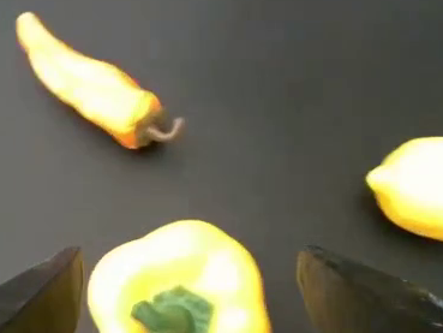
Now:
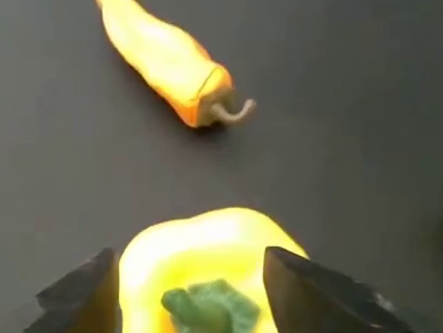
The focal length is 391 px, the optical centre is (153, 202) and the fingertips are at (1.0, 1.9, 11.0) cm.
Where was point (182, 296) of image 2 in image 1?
[147, 306]
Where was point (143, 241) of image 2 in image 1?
[105, 264]
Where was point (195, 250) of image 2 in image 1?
[152, 265]
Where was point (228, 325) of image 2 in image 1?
[190, 322]
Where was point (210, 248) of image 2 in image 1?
[165, 260]
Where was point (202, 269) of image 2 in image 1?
[161, 280]
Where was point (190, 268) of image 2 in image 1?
[150, 281]
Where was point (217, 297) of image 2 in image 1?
[177, 301]
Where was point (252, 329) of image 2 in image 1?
[211, 322]
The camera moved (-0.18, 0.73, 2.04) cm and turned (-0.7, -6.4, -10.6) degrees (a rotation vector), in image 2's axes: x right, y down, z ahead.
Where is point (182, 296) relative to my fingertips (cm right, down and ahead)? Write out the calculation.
Match in image 1: (147, 306)
Lens distortion: small
With the camera's turn undone = (147, 306) rotated by (0.7, 6.4, 10.6) degrees = (172, 302)
Parallax in x = 172 − 182 = -10 px
Pixels from centre = 172 − 153 = 19 px
Depth = (focal length × move right − pixels from centre × move ahead) ÷ parallax = (391 × (-0.18) − 19 × 2.04) ÷ (-10) = (-70.38 − 38.76) ÷ (-10) = -109.14 ÷ (-10) = 10.9 cm
Right of the camera = (x − centre x) × depth ÷ focal length = (182 − 153) × 10.9 ÷ 391 = 0.8 cm
Down from the camera = (y − centre y) × depth ÷ focal length = (296 − 202) × 10.9 ÷ 391 = 2.6 cm
Offset = (right, down, depth) − fingertips = (0.8, 2.6, 10.9) − (1.0, 1.9, 11.0) = (-0.2, 0.7, -0.1) cm
Between the fingers? yes
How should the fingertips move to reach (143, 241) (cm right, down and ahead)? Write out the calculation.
Match in image 1: (105, 264)
Lens distortion: small, but the parallax is too slight for a reliable depth
Estimated depth ≈ 13.9 cm
Right of the camera = (x − centre x) × depth ÷ focal length = (143 − 153) × 13.9 ÷ 391 = -0.4 cm
Down from the camera = (y − centre y) × depth ÷ focal length = (241 − 202) × 13.9 ÷ 391 = 1.4 cm
Offset = (right, down, depth) − fingertips = (-0.4, 1.4, 13.9) − (1.0, 1.9, 11.0) = (-1.4, -0.5, 2.9) cm
Between the fingers? no
